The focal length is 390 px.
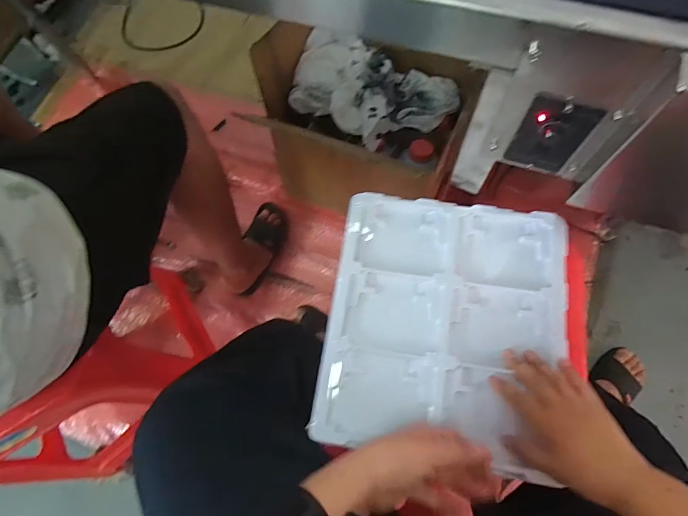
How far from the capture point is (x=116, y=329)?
1.035 meters

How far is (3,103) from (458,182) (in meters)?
0.759

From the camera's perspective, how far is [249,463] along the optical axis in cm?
38.2

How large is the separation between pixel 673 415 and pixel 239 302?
3.454ft

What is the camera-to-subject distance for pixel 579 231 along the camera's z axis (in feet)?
3.311

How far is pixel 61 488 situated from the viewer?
3.595ft

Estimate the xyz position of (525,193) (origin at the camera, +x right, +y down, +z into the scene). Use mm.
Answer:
(474, -169, 1023)

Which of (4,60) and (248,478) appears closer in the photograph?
(248,478)

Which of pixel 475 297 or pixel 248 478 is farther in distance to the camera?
pixel 475 297

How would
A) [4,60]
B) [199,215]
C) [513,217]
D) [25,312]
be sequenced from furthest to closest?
1. [4,60]
2. [199,215]
3. [513,217]
4. [25,312]

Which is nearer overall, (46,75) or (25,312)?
(25,312)

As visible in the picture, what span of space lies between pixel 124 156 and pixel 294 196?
1.485 feet

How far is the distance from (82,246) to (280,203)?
642mm

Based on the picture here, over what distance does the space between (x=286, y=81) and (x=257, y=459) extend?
75.9cm

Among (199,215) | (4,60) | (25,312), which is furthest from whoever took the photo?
(4,60)

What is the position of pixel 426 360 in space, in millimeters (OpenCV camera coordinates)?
(99, 123, 473)

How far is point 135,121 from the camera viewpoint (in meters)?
0.644

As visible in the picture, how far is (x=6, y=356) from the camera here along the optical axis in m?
0.400

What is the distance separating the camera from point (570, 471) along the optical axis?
14.73 inches

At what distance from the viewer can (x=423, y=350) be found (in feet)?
1.567

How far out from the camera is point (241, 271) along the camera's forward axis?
3.137 feet

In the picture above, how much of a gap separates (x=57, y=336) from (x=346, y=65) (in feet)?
2.396

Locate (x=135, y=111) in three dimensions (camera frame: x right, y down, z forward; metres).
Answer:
(-0.341, -0.240, 0.642)
